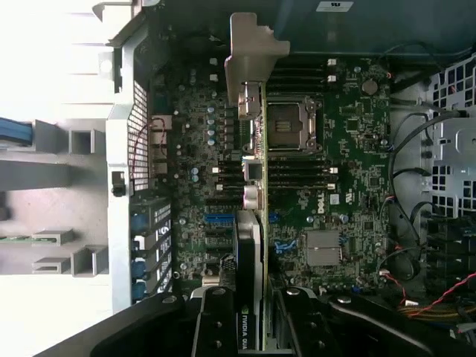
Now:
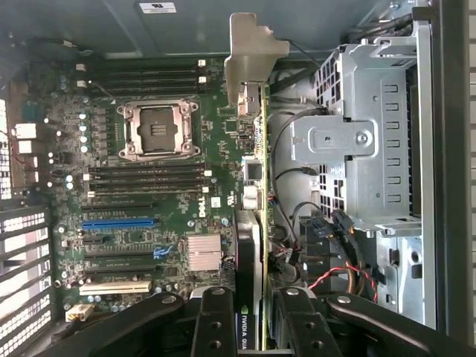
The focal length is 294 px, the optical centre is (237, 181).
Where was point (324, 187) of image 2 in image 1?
[442, 188]
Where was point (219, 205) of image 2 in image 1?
[337, 202]
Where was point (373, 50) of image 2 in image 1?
out of view
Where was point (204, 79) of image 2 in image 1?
[334, 78]
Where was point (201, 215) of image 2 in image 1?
[319, 211]
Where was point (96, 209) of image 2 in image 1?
[220, 202]
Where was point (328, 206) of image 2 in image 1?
[448, 206]
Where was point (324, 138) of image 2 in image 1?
[471, 140]
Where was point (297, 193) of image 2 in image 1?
[409, 193]
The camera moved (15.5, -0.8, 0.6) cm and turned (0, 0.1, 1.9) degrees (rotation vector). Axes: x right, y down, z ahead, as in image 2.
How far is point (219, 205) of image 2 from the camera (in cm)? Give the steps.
In image 1: (337, 202)
Lens distortion: small
Without the rotation = (337, 202) rotated by (0, -0.1, -1.9) degrees = (337, 199)
Parallax in x = 337 − 219 = 118 px
Pixels from centre = 337 − 237 = 100 px
Depth = (focal length × move right − pixels from centre × move ahead) ÷ parallax = (294 × 15.5 − 100 × 0.6) ÷ 118 = (4557 − 60) ÷ 118 = 4497 ÷ 118 = 38.1 cm
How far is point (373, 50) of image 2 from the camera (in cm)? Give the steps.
In image 1: out of view, so can't triangulate
Depth by eye ≈ 25.0 cm
